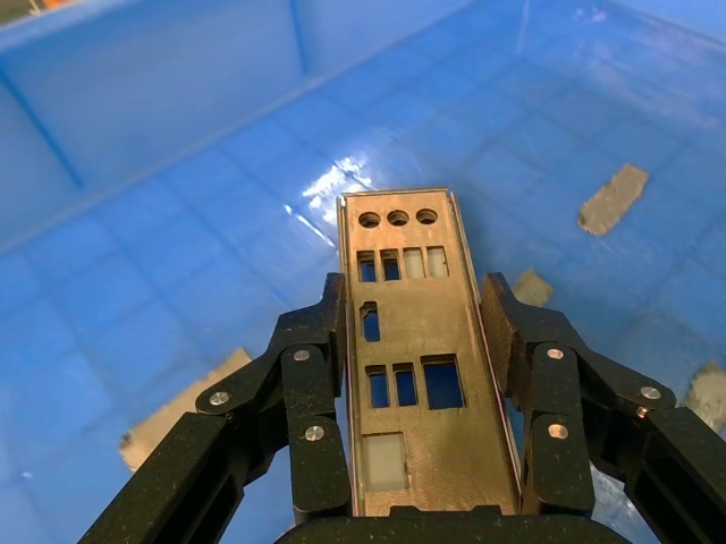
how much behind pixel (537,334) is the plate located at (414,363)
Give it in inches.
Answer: 1.1 in.
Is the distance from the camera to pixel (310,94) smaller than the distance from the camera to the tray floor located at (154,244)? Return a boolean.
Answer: False
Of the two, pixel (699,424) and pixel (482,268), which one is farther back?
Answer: Pixel (482,268).
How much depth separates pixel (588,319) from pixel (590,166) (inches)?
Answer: 1.7 in.
